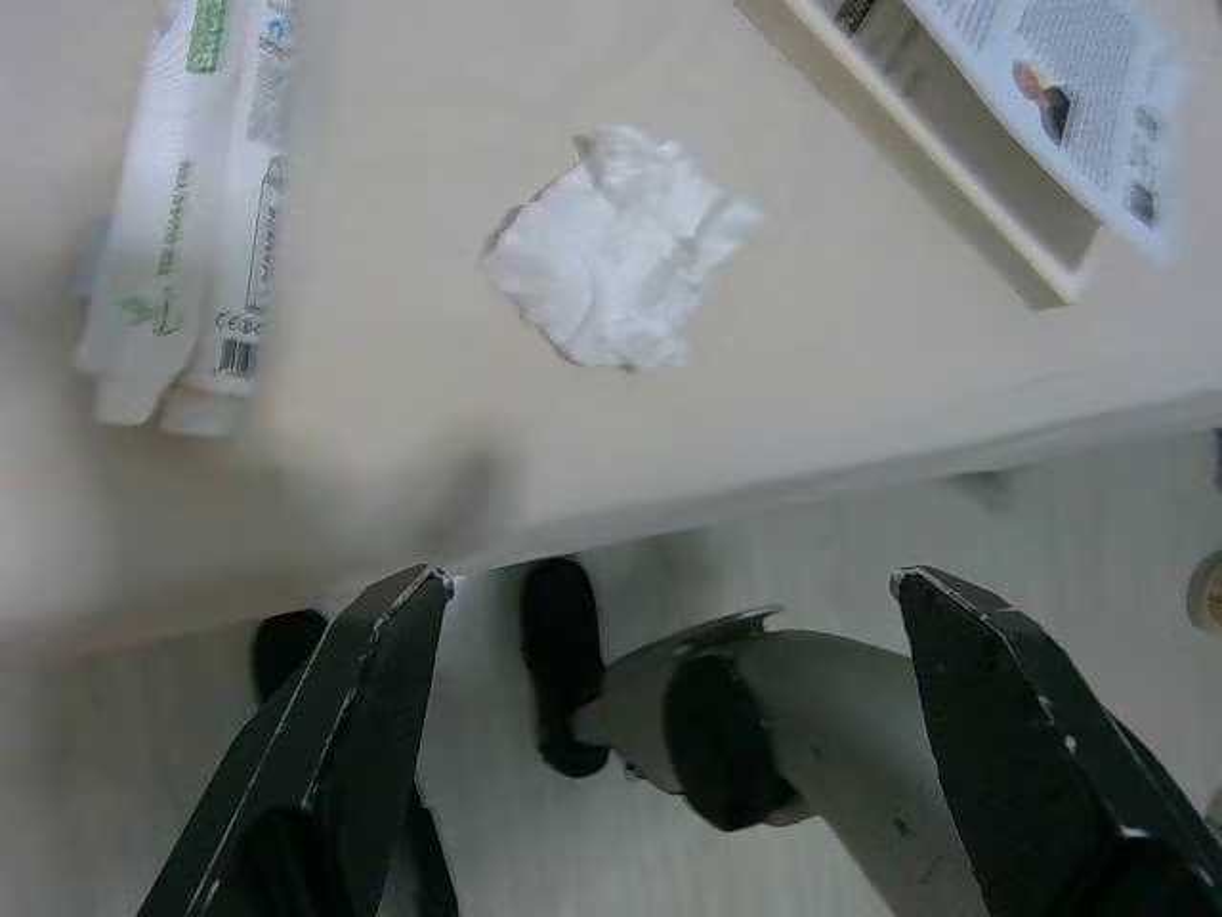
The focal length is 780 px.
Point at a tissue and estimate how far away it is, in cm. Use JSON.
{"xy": [615, 247], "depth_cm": 26.9}
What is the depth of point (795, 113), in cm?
29.7
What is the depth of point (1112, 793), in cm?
6.6
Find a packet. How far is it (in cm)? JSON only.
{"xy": [193, 213], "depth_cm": 18.9}
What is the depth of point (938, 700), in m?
0.098
